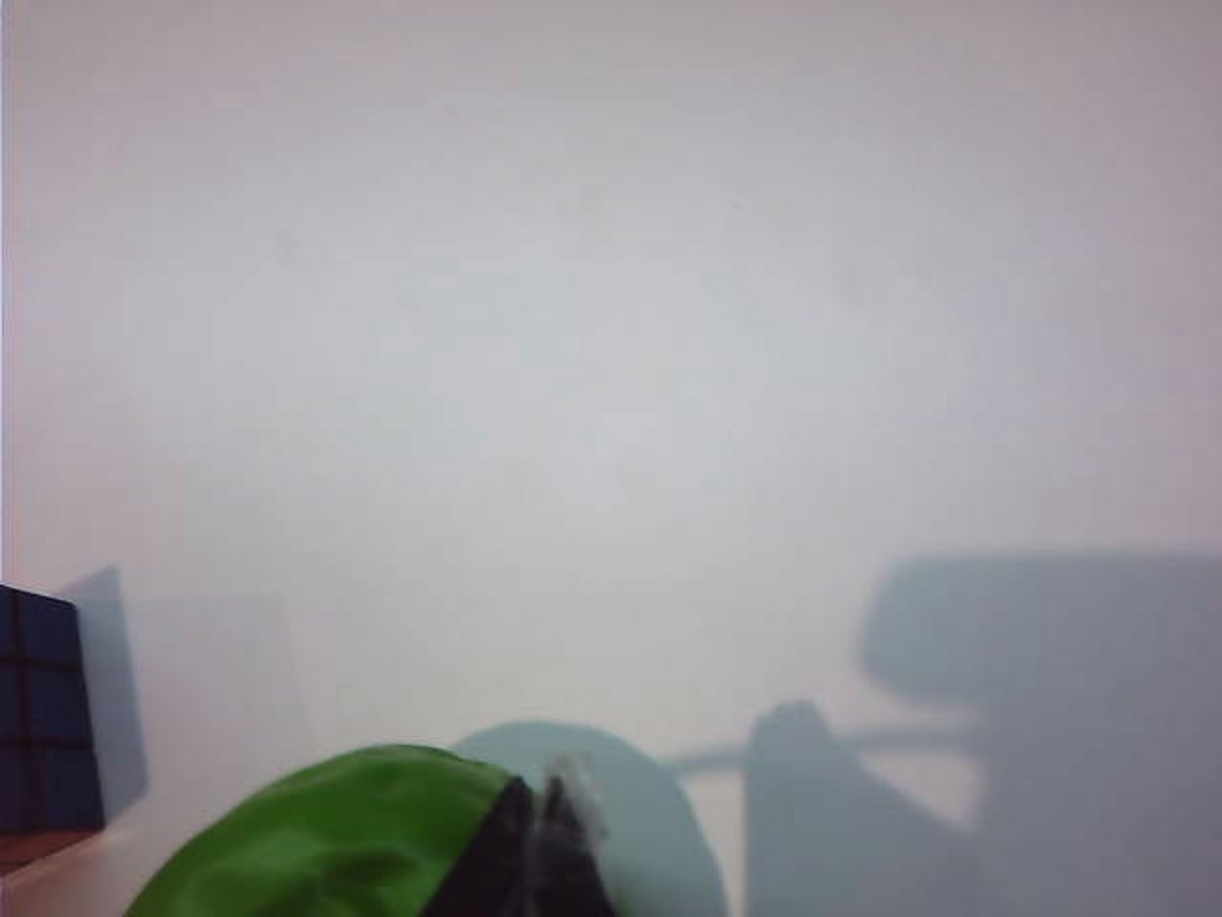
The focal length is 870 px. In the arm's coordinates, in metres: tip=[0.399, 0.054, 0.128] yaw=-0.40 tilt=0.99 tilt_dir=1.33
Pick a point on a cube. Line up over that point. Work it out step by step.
Cube: at (48, 765)
Where the gripper would land: (678, 821)
Offset right in the image ≈ -0.136 m
Offset up in the image ≈ 0.008 m
Image right, in the arm's axes = (cos(yaw), sin(yaw)) = (cos(-0.40), sin(-0.40)) = (0.921, -0.389)
Image up, in the arm's axes = (-sin(yaw), cos(yaw)) = (0.389, 0.921)
Move = offset right × image right + offset up × image up = -0.136 × (0.921, -0.389) + 0.008 × (0.389, 0.921) = (-0.122, 0.060) m
Goal = tip + move = (0.399, 0.054) + (-0.122, 0.060) = (0.277, 0.114) m
Length of the move = √((-0.122)² + 0.060²) = 0.136 m
Lined up before moving (within 0.02 m)? 0.136 ≥ 0.02, so no
